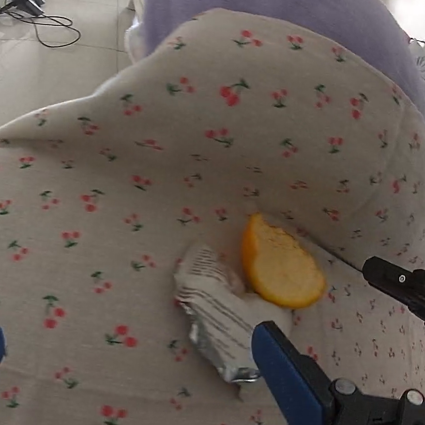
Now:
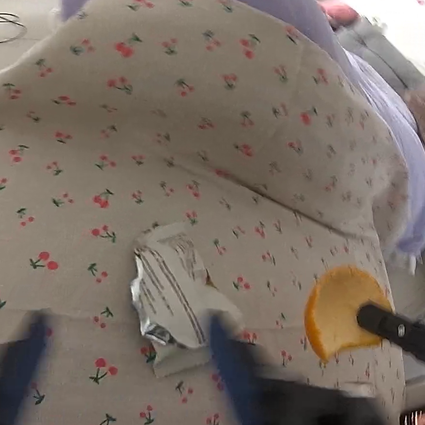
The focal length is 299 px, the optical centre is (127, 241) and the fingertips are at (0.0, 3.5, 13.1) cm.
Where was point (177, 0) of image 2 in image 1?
[287, 41]
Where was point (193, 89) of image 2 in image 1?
[297, 150]
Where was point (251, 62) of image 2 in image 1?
[358, 124]
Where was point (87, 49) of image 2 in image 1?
[186, 90]
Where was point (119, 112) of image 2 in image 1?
[209, 162]
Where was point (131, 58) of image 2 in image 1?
[235, 107]
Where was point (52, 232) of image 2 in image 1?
[130, 302]
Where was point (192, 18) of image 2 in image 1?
[304, 67]
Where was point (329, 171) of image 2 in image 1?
[405, 237]
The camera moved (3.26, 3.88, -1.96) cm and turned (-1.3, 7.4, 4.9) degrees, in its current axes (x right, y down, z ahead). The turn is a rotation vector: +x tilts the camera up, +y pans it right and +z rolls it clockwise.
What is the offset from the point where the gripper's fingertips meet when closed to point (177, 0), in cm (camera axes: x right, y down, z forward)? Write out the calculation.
In image 1: (287, 41)
Lens distortion: too large to triangulate
Depth ≈ 15.5 cm
Right of the camera ≈ 3.5 cm
Down from the camera ≈ -16.7 cm
Offset = (right, down, depth) - fingertips = (3.5, -16.7, 15.5) - (0.0, 3.5, 13.1) = (3.5, -20.2, 2.4) cm
Would the fingertips close on that exact spot? no
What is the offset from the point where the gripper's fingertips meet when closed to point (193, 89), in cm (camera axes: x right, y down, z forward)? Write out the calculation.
In image 1: (297, 150)
Lens distortion: too large to triangulate
Depth ≈ 18.7 cm
Right of the camera ≈ 4.7 cm
Down from the camera ≈ -10.6 cm
Offset = (right, down, depth) - fingertips = (4.7, -10.6, 18.7) - (0.0, 3.5, 13.1) = (4.7, -14.1, 5.6) cm
Would the fingertips close on that exact spot? no
